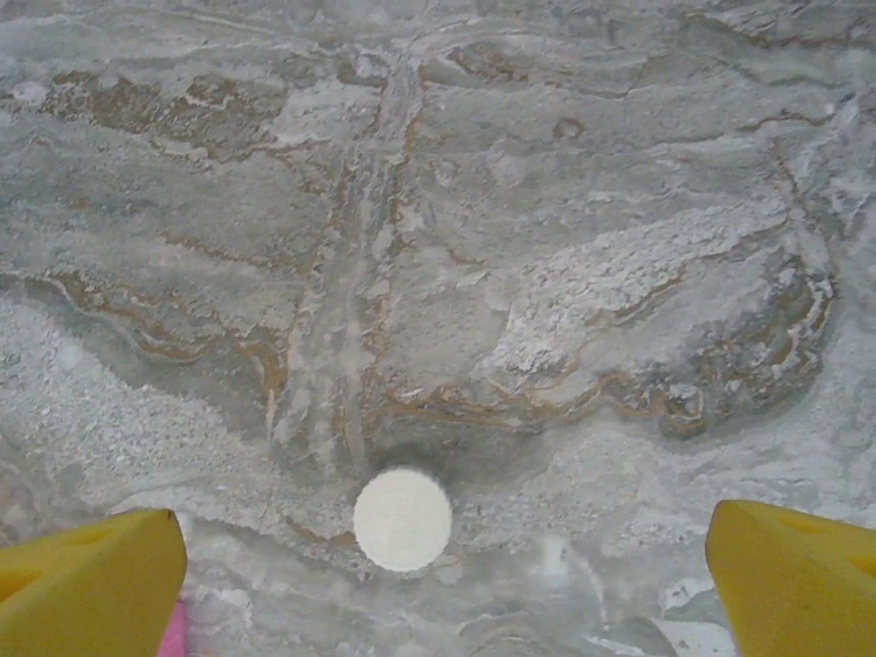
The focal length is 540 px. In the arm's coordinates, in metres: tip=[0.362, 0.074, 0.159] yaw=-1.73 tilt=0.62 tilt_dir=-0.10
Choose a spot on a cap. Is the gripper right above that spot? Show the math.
Cap: pixel (403, 520)
Spot straight below the gripper: (459, 469)
Offset right in the image ≈ -0.023 m
Offset up in the image ≈ -0.019 m
Image right, in the arm's axes = (cos(yaw), sin(yaw)) = (cos(-1.73), sin(-1.73)) = (-0.159, -0.987)
Image up, in the arm's axes = (-sin(yaw), cos(yaw)) = (0.987, -0.159)
Move = offset right × image right + offset up × image up = -0.023 × (-0.159, -0.987) + (-0.019) × (0.987, -0.159) = (-0.015, 0.026) m
New position = tip + move = (0.362, 0.074) + (-0.015, 0.026) = (0.347, 0.100) m
Distance to move = √((-0.015)² + 0.026²) = 0.030 m
Lined up (within 0.02 m)? 0.030 ≥ 0.02, so no
